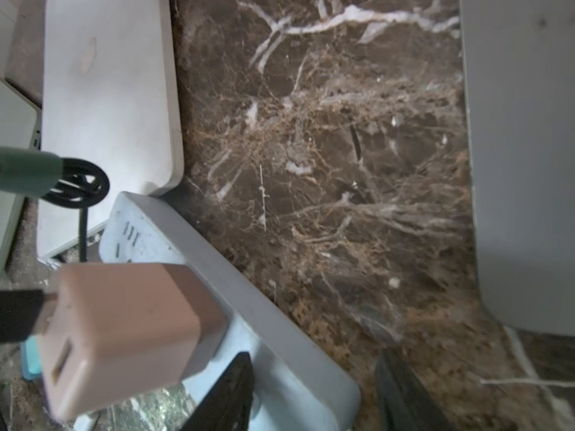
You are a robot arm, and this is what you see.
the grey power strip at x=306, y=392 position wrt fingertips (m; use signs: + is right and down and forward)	-0.004, +0.001, -0.009
